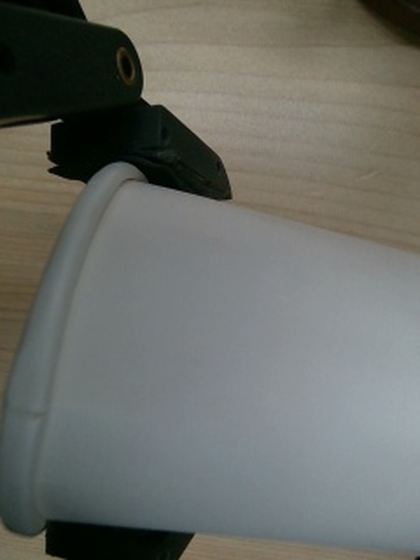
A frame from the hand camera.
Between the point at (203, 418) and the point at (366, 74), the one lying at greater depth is the point at (366, 74).
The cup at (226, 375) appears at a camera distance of 2.0 inches.
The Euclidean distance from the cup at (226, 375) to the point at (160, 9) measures 5.5 inches.
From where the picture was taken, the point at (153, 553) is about 2.2 inches away.
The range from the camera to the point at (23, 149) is 5.7 inches.
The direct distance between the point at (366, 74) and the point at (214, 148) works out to 2.4 inches.
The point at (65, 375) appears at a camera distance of 1.9 inches.
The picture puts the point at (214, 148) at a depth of 5.6 inches.
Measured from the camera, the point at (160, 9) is 5.3 inches away.
